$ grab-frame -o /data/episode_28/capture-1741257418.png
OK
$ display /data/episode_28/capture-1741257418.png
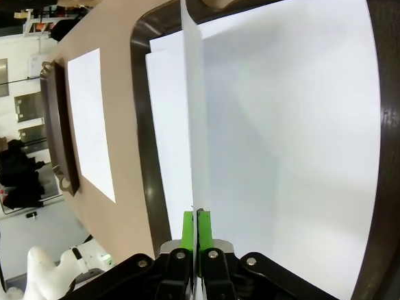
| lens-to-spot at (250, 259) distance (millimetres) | 94 |
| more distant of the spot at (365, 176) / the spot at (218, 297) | spot at (365, 176) |
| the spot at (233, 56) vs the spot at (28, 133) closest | spot at (233, 56) |
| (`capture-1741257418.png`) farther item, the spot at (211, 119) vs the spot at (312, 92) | spot at (211, 119) |
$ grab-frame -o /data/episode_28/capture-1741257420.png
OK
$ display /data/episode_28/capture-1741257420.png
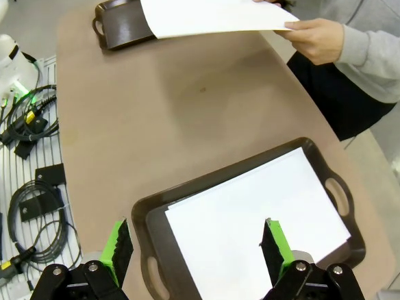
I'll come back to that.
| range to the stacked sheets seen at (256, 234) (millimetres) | 427 |
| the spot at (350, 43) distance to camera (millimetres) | 345 |
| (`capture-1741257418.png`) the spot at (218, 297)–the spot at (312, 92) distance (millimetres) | 137 |
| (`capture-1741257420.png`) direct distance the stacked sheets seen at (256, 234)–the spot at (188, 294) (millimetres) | 163 |
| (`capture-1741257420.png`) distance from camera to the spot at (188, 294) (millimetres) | 382 |
